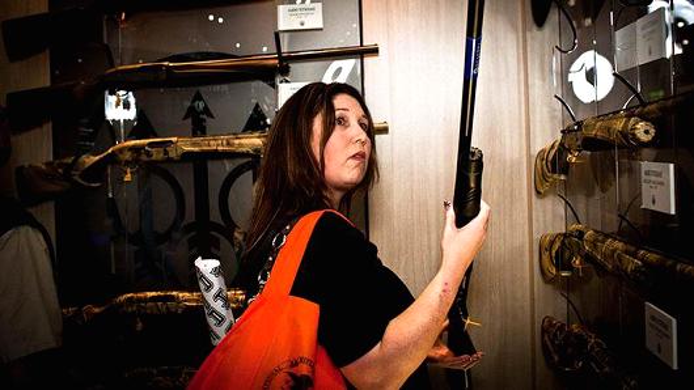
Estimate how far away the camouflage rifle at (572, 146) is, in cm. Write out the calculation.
Edge pixels: (533, 185), (654, 125)
True size ≈ 37.4 cm
Size in pixels = √((654 - 533)² + (185 - 125)²) = 135 px
Focal length ≈ 450 px
Depth = focal length · true size / size in pixels = 450 · 37.4 / 135 = 124.7 cm
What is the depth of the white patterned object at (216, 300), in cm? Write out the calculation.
Edge pixels: (198, 256), (217, 343)
True size ≈ 20.2 cm
Size in pixels = √((217 - 198)² + (343 - 256)²) = 89 px
Depth = focal length · true size / size in pixels = 450 · 20.2 / 89 = 102.1 cm
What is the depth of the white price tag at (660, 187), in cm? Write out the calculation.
Edge pixels: (657, 162), (658, 212)
True size ≈ 10.7 cm
Size in pixels = √((658 - 657)² + (212 - 162)²) = 50 px
Depth = focal length · true size / size in pixels = 450 · 10.7 / 50 = 96.3 cm
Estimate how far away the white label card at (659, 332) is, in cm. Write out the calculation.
Edge pixels: (646, 302), (676, 369)
True size ≈ 15.6 cm
Size in pixels = √((676 - 646)² + (369 - 302)²) = 73 px
Depth = focal length · true size / size in pixels = 450 · 15.6 / 73 = 96.2 cm
